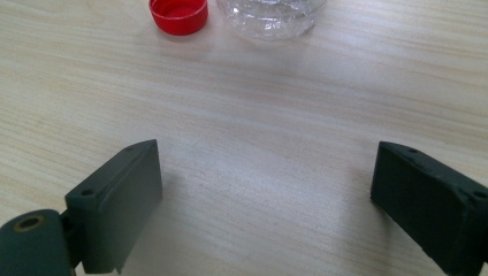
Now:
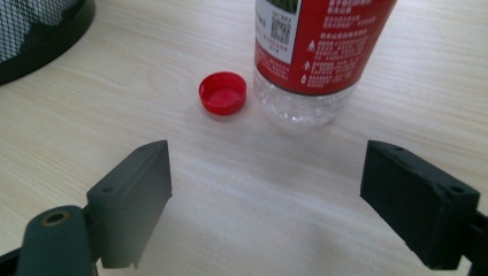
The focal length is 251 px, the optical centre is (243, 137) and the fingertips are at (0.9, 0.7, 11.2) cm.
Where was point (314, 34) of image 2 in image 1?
out of view
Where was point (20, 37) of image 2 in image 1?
out of view
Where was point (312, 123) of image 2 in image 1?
[286, 35]
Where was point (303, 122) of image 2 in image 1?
[276, 34]
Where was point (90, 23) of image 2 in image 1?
out of view
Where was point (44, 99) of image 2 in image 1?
out of view
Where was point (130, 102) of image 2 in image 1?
[64, 30]
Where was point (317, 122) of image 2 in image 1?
[292, 33]
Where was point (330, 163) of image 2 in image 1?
[312, 74]
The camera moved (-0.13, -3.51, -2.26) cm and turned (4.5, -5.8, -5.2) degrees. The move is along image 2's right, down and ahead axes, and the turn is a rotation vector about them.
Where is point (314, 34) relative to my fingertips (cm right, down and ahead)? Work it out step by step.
Match in image 1: out of view, so can't triangulate
Depth by eye ≈ 10.4 cm
Right of the camera = (x - centre x) × depth / focal length = (314 - 243) × 10.4 / 251 = 2.9 cm
Down from the camera = (y - centre y) × depth / focal length = (34 - 137) × 10.4 / 251 = -4.3 cm
From the fingertips = (right, down, depth) - fingertips = (2.9, -4.3, 10.4) - (0.9, 0.7, 11.2) = (2.0, -5.0, -0.8) cm
Would closing now pinch that exact spot? no
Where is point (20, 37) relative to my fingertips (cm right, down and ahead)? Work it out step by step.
Match in image 1: out of view, so can't triangulate
Depth by eye ≈ 19.6 cm
Right of the camera ≈ -17.6 cm
Down from the camera ≈ -7.9 cm
From the fingertips = (right, down, depth) - fingertips = (-17.6, -7.9, 19.6) - (0.9, 0.7, 11.2) = (-18.5, -8.6, 8.4) cm
Would closing now pinch that exact spot? no
